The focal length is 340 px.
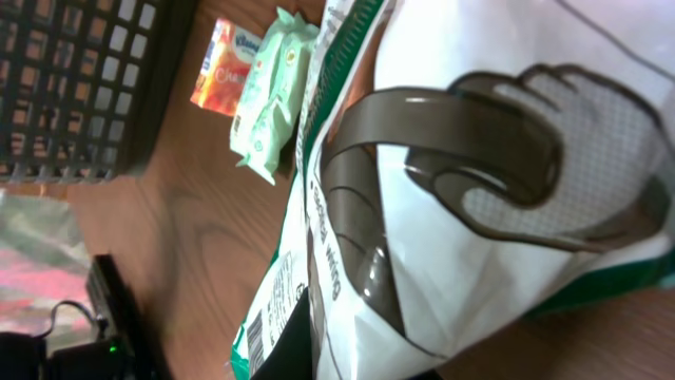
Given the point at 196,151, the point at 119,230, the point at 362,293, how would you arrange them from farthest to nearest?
the point at 119,230
the point at 196,151
the point at 362,293

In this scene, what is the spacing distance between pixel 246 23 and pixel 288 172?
7.03 inches

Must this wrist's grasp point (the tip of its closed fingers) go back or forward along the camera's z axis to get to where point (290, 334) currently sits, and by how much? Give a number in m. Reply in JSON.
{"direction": "back", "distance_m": 0.028}

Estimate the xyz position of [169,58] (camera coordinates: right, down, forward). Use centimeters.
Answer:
(-21.4, -16.8, 44.1)

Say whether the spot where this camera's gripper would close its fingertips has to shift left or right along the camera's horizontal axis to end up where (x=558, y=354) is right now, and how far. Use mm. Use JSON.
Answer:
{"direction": "right", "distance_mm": 98}

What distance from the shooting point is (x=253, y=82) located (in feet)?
0.91

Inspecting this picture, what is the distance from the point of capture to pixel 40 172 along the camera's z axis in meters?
0.39

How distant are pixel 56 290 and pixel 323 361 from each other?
1.15 m

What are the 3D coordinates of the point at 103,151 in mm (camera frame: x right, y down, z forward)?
(-288, -46, 424)

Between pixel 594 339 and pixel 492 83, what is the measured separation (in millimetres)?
135

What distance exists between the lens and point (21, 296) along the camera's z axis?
0.86 meters

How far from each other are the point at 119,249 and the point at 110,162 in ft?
0.54

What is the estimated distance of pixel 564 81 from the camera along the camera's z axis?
0.217ft

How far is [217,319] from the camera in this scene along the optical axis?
1.070 ft

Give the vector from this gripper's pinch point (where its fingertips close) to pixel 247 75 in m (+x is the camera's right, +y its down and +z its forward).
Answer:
(-0.075, -0.133, 0.201)

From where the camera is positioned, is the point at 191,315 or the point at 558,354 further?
the point at 191,315

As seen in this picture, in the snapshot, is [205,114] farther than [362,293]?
Yes

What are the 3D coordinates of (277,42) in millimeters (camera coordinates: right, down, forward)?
(-43, -110, 258)

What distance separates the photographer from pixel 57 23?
0.34 m

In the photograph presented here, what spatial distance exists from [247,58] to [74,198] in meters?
0.71

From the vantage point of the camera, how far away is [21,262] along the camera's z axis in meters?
0.85

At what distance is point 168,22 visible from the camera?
421 mm

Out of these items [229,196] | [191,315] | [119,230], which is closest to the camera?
[229,196]

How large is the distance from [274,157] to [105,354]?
323 millimetres

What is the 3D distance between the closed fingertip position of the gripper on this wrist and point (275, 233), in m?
0.19

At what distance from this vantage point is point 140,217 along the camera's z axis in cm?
48.6

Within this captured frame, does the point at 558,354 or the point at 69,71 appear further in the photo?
the point at 69,71
